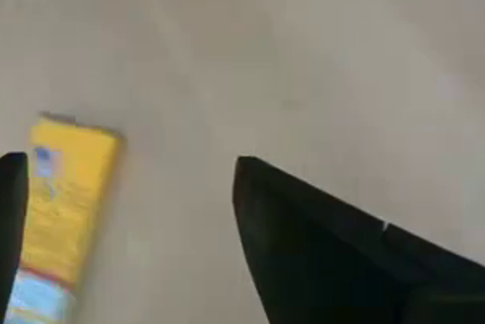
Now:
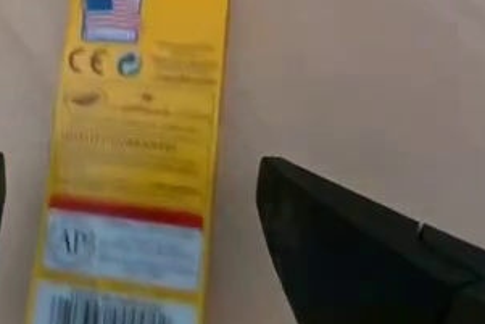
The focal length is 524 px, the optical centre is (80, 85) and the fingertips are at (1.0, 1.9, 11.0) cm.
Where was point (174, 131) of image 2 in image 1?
[67, 233]
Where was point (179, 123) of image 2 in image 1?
[70, 229]
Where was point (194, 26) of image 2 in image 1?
[86, 177]
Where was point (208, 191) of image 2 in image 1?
[79, 269]
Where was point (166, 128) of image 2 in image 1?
[63, 231]
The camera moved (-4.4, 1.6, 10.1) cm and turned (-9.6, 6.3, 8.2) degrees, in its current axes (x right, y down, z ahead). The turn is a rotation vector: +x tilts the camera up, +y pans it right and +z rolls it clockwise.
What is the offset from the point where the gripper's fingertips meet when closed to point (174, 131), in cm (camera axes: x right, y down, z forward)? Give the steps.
Same point in image 1: (67, 233)
Lens distortion: small
With the camera's turn undone = (67, 233) rotated by (9.6, -6.3, -8.2) degrees = (25, 147)
Parallax in x = 25 - 174 = -149 px
Pixels from centre = 25 - 80 = -55 px
Depth = (focal length · move right - pixels from centre · move ahead) / parallax = (524 · (-4.4) - (-55) · 10.1) / (-149) = (-2305.6 - (-555.5)) / (-149) = -1750.1 / (-149) = 11.7 cm
Right of the camera = (x - centre x) · depth / focal length = (174 - 80) · 11.7 / 524 = 2.1 cm
Down from the camera = (y - centre y) · depth / focal length = (131 - 85) · 11.7 / 524 = 1.0 cm
Offset = (right, down, depth) - fingertips = (2.1, 1.0, 11.7) - (1.0, 1.9, 11.0) = (1.1, -0.9, 0.7) cm
Would the fingertips close on that exact spot? maybe
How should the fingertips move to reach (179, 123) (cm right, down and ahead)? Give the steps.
Same point in image 1: (70, 229)
Lens distortion: small
With the camera's turn undone = (70, 229) rotated by (9.6, -6.3, -8.2) degrees = (27, 143)
Parallax in x = 27 - 179 = -152 px
Pixels from centre = 27 - 80 = -53 px
Depth = (focal length · move right - pixels from centre · move ahead) / parallax = (524 · (-4.4) - (-53) · 10.1) / (-152) = (-2305.6 - (-535.3)) / (-152) = -1770.3 / (-152) = 11.6 cm
Right of the camera = (x - centre x) · depth / focal length = (179 - 80) · 11.6 / 524 = 2.2 cm
Down from the camera = (y - centre y) · depth / focal length = (123 - 85) · 11.6 / 524 = 0.8 cm
Offset = (right, down, depth) - fingertips = (2.2, 0.8, 11.6) - (1.0, 1.9, 11.0) = (1.2, -1.1, 0.6) cm
Would the fingertips close on that exact spot? maybe
